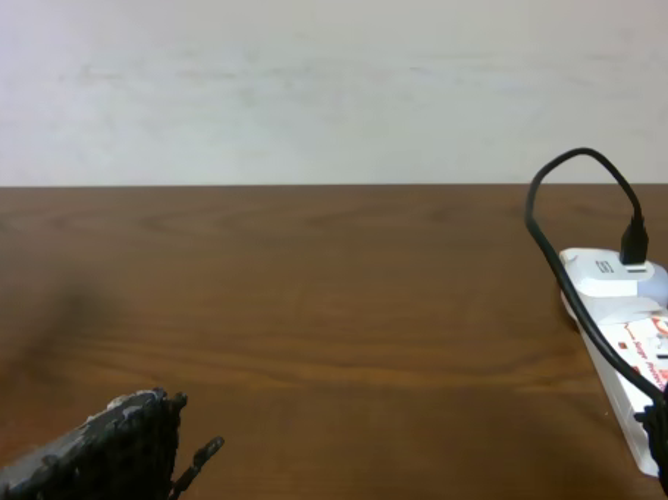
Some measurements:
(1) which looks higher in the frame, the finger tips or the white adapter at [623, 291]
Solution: The white adapter at [623, 291].
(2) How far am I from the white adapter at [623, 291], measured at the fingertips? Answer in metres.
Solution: Roughly 0.28 m.
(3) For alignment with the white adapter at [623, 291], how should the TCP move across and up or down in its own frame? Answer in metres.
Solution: Right: 0.15 m, down: 0.09 m.
